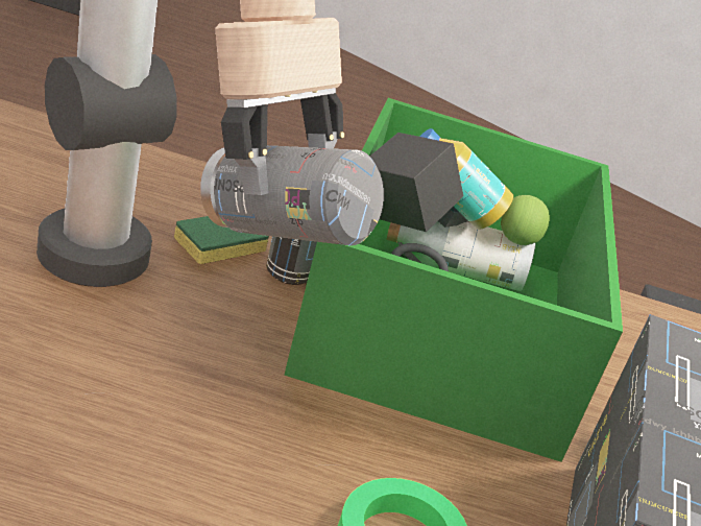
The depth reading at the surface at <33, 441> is 841 millimetres.
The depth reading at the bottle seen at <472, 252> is 1156 millimetres.
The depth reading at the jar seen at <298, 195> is 723 millimetres.
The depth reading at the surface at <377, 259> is 905 millimetres.
